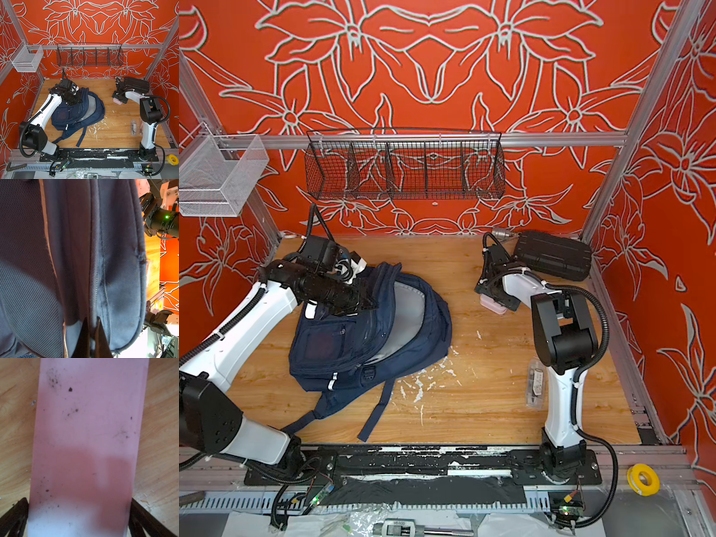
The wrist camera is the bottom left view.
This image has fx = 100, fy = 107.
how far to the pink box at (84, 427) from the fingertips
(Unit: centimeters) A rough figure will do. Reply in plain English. I'd put it at 7 centimeters.
